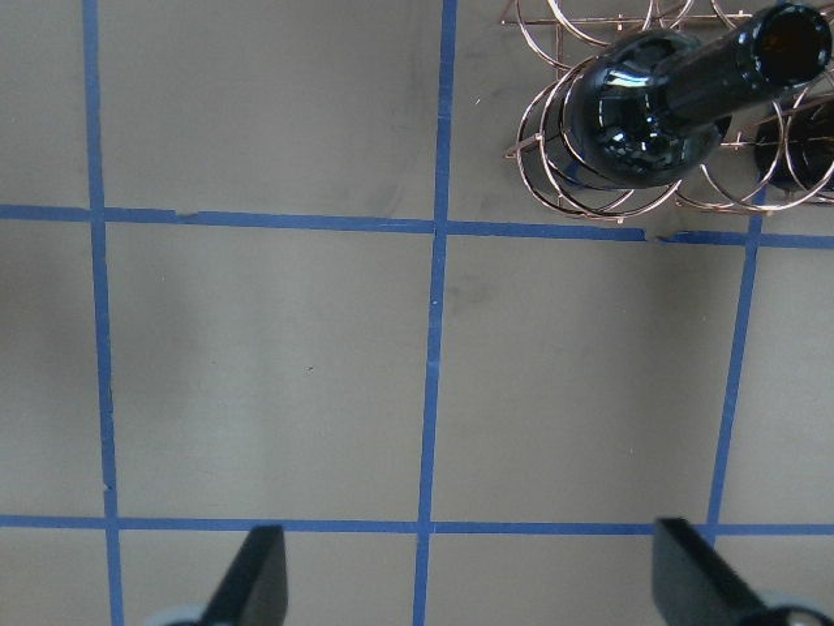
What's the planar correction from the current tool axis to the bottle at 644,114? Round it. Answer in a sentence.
Move the gripper 0.08 metres to the right and 0.13 metres up.
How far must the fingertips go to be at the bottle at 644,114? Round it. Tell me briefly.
Close to 0.19 metres.
